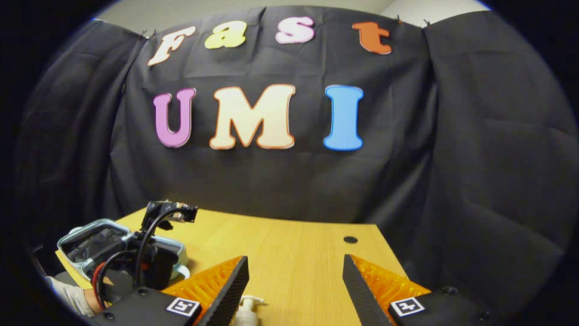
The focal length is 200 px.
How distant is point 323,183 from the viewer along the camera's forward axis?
2.750ft

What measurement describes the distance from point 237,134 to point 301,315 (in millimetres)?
810

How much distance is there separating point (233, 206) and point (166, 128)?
593 mm

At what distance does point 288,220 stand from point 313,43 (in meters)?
1.037

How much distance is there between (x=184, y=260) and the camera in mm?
416

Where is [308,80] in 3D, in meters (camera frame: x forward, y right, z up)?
(0.825, 0.086, 0.446)

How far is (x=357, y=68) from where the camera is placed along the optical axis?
2.603ft

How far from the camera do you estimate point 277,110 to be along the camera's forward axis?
83.4cm

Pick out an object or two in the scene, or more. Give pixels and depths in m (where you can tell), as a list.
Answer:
- suitcase [95, 242]
- table [304, 246]: 0.613 m
- sleeve [73, 296]

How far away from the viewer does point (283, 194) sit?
85.9 centimetres

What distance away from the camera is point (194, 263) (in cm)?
45.8

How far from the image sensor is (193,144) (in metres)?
0.857

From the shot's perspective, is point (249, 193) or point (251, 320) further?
point (249, 193)

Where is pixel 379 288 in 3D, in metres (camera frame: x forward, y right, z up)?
(0.080, 0.053, -0.083)

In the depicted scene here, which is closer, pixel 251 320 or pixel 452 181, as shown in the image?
pixel 251 320

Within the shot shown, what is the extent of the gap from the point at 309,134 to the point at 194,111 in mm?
582

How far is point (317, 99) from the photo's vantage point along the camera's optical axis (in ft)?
2.692
